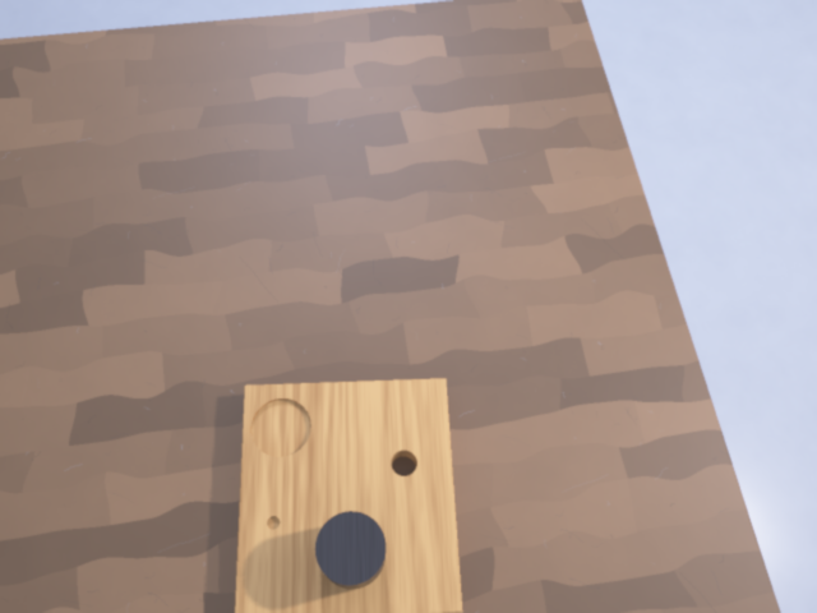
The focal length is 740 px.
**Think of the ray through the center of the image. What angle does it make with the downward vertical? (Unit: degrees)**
24

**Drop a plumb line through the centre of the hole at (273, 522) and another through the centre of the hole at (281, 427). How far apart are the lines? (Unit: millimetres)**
60

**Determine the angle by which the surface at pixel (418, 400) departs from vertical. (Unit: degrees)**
90

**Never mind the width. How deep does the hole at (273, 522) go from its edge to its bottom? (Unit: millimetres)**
3

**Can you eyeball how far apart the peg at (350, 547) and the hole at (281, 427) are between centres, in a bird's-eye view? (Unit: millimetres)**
92

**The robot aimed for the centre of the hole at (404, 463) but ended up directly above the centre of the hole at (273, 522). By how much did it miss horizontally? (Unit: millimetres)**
88

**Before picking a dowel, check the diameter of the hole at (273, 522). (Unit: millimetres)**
8

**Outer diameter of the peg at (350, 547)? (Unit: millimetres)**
40

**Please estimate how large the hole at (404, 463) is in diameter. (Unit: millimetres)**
17

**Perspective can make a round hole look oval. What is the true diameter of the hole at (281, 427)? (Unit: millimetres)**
39

